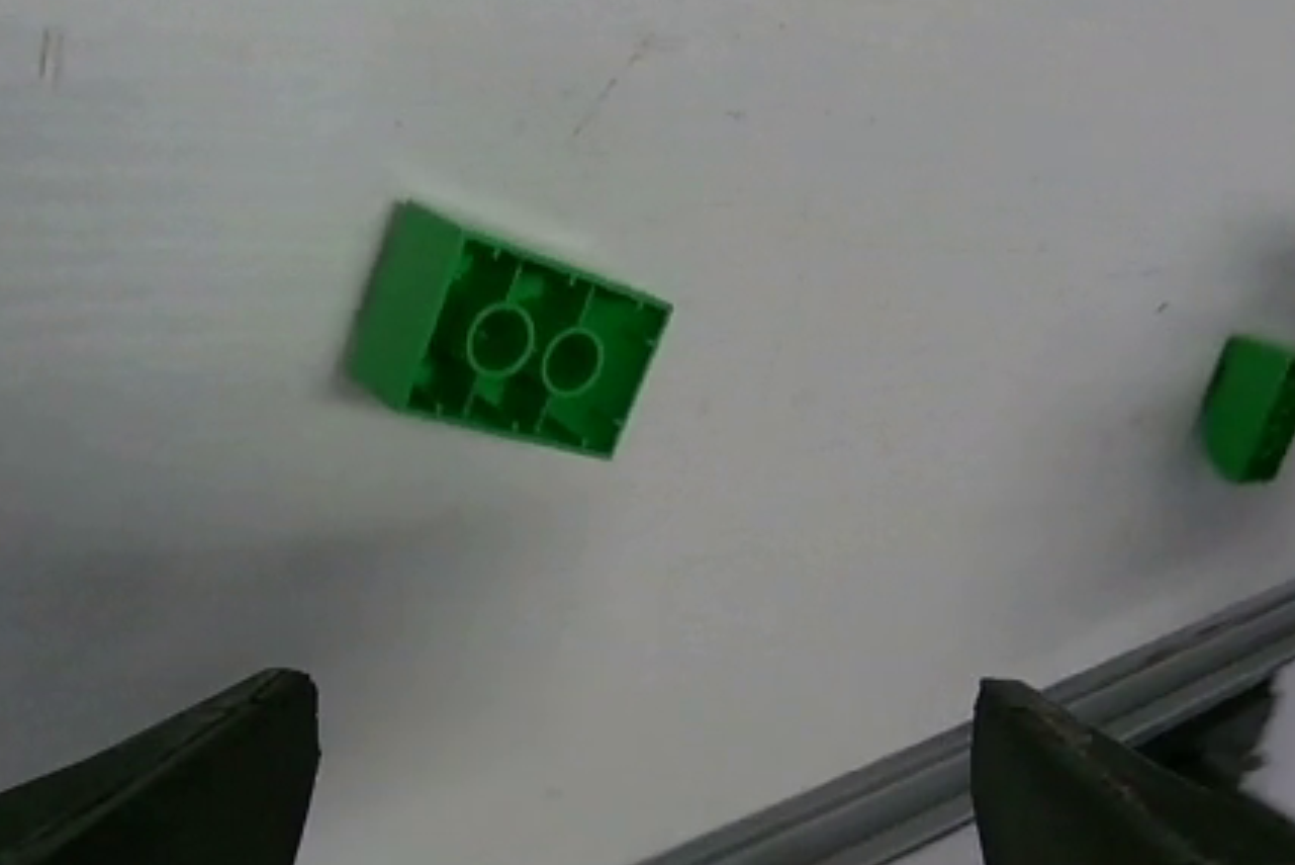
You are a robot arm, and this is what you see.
**Question:** When the small green lego at <1260, 393> is dragged toward the photo's centre, which side of it leads, left or right?
**Answer:** left

**Question:** Turn this picture through a full turn: is the small green lego at <1260, 393> then on the right or left of it?
**Answer:** right

